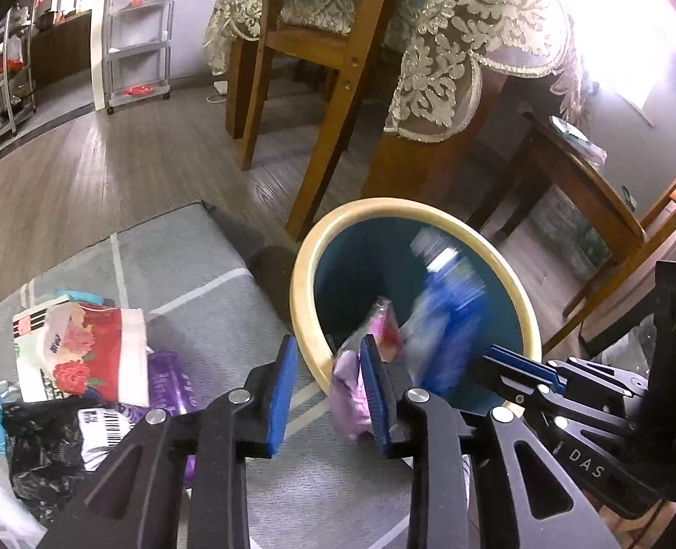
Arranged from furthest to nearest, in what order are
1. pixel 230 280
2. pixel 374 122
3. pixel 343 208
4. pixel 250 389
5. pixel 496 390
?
pixel 374 122 > pixel 343 208 > pixel 230 280 > pixel 496 390 > pixel 250 389

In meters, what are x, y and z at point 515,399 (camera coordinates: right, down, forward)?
(0.095, 0.066, 0.115)

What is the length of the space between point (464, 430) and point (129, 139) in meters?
1.171

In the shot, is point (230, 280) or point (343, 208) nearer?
point (230, 280)

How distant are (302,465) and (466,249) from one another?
0.288 meters

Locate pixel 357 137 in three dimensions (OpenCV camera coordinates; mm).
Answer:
(80, -550, 1025)

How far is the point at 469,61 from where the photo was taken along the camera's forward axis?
0.722ft

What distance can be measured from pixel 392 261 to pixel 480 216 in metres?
0.408

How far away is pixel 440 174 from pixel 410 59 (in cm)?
16.7

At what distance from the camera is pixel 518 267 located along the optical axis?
0.780 meters

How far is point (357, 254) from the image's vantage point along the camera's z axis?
0.325 metres

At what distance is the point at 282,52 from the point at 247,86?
358 mm

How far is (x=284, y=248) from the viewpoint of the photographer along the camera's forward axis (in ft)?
1.910

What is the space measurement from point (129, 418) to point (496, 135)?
1.672 m

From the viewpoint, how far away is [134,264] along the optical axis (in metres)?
0.208

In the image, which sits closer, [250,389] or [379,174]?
[250,389]

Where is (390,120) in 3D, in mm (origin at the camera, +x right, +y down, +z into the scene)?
(75, -215, 344)

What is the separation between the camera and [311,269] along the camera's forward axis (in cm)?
21.6

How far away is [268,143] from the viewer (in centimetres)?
84.3

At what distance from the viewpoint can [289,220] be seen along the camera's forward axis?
1.928 ft

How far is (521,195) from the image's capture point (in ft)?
2.687

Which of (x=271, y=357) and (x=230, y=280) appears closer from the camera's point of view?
(x=271, y=357)

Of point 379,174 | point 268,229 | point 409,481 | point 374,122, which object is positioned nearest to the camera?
point 409,481
